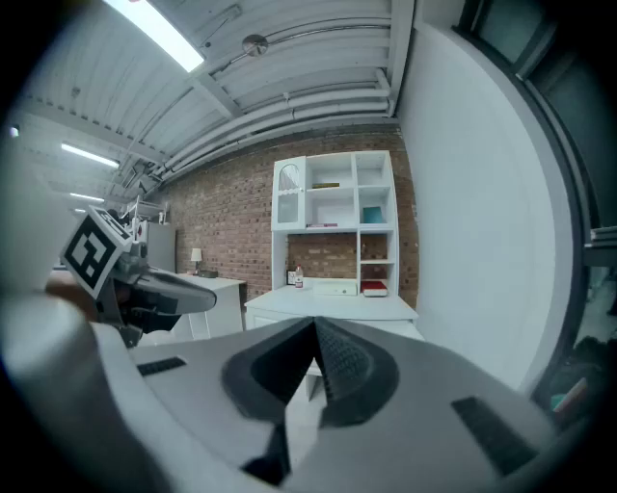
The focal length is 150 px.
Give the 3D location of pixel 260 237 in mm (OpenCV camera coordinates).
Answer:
(-580, -101, 1612)

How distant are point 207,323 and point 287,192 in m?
1.379

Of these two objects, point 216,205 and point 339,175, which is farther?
point 216,205

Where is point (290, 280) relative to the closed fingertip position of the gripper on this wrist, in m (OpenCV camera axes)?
(-0.196, 0.287, 1.289)

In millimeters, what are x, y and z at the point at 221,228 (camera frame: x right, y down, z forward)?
(-1228, -238, 1791)

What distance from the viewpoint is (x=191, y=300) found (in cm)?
14.0

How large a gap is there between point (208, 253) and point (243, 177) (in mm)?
1180

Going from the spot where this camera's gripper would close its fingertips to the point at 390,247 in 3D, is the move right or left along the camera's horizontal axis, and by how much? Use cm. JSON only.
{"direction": "right", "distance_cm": 64.9}

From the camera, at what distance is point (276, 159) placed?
1.621 m

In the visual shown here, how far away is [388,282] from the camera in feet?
3.780

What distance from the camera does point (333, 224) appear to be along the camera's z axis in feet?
3.650

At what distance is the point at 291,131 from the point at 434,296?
7.548 ft

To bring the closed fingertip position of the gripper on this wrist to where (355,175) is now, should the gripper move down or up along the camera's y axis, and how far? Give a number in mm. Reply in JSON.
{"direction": "up", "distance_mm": 622}

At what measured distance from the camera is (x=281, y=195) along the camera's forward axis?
1.212 meters

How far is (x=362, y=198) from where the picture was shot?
128.3cm

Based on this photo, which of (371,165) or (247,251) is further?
(247,251)

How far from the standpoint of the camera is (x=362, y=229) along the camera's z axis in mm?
1046

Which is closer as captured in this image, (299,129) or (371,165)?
(371,165)

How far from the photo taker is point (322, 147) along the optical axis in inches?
58.23

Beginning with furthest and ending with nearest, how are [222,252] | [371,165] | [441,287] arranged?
[222,252] → [371,165] → [441,287]

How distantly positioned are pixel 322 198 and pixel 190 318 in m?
1.829

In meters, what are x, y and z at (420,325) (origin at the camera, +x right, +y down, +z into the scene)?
(0.994, 0.727, 1.039)

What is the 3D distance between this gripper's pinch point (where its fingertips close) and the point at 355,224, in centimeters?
103.3

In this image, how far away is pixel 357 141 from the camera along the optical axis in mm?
1384

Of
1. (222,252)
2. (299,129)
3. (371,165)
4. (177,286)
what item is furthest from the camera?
(222,252)

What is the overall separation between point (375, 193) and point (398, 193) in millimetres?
339

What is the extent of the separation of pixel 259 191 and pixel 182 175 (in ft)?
7.137
